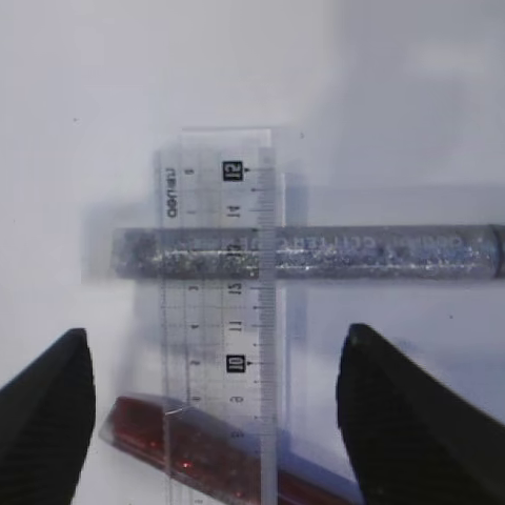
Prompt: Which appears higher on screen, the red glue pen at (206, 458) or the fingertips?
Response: The fingertips.

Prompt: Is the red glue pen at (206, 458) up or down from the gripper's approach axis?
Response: down

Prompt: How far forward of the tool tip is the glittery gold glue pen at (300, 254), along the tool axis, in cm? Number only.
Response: 1.7

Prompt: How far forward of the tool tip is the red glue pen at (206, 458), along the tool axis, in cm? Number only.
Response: 0.6

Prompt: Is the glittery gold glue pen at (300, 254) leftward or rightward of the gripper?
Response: right

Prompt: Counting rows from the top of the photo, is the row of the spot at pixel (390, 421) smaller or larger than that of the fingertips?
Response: Larger.

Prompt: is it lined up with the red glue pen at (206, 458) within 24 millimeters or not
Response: No.

